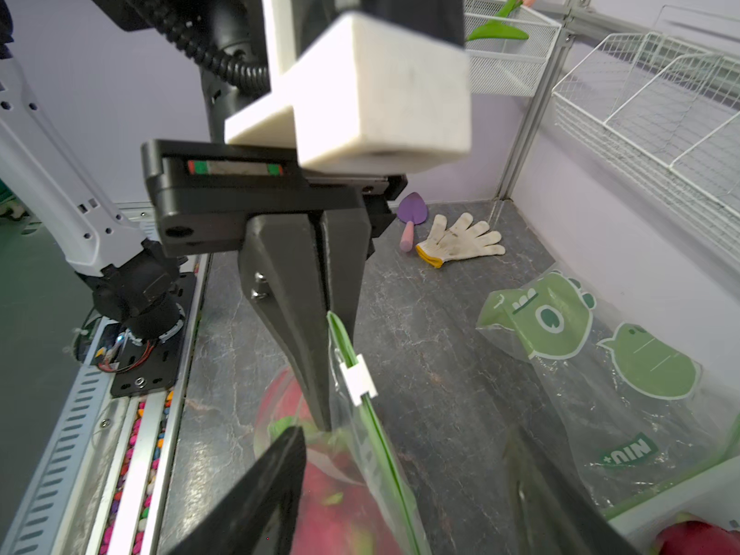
<question>Please identify which of the spot at pixel (x=177, y=189) and the spot at pixel (x=669, y=255) is nearest the camera.</question>
<answer>The spot at pixel (x=177, y=189)</answer>
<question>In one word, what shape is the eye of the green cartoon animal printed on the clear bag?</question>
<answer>Round</answer>
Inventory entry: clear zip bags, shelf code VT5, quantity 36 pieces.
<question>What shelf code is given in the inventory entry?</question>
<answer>VT5</answer>
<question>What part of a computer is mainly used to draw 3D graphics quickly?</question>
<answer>The graphics card (GPU)</answer>
<question>Is the spot at pixel (x=122, y=388) at less than 80 centimetres from the camera? (yes/no)</question>
<answer>Yes</answer>
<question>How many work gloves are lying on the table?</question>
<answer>There is one glove on the table.</answer>
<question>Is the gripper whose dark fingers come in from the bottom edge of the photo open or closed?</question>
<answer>It is open.</answer>
<question>Let me know how far beyond the flat empty bag located at (x=628, y=385) the spot at pixel (x=233, y=374) sits along the viewing direction.</question>
<answer>10.5 centimetres</answer>
<question>Quick one: the spot at pixel (x=479, y=407) nearer the lens than the spot at pixel (x=271, y=155)? (yes/no)</question>
<answer>No</answer>
